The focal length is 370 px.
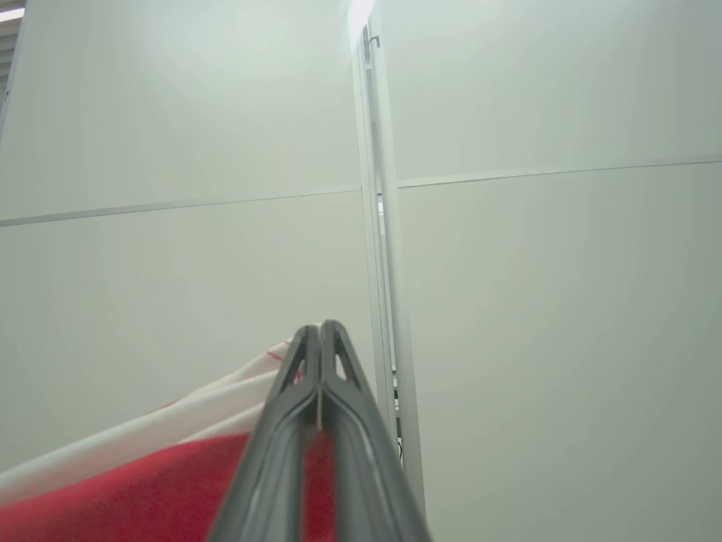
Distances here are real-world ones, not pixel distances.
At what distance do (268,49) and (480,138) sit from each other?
0.56 meters

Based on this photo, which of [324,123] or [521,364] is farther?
[324,123]

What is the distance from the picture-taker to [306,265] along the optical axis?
78.2 centimetres

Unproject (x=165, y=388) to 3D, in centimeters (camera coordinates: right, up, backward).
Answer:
(-40.1, -24.2, -70.5)

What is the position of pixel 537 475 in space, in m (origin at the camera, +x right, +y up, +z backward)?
(0.315, -0.367, -0.670)

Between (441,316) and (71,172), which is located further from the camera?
(71,172)

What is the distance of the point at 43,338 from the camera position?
730 mm

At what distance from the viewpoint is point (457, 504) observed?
2.147 feet

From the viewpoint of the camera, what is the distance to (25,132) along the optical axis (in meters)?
0.88

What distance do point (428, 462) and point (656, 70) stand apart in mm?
992

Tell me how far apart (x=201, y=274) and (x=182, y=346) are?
0.524ft

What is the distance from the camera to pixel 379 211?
81.8 centimetres

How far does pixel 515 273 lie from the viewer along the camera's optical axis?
779 mm

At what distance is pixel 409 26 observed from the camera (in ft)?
3.15

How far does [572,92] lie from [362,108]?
46.3 cm

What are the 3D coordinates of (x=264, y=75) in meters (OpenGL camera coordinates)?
(-0.237, 0.473, -0.917)

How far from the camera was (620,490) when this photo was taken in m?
0.66

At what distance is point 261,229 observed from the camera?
804 mm

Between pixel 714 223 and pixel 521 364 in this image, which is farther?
pixel 714 223

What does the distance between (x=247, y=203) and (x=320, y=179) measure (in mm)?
171

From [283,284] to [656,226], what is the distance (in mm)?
760
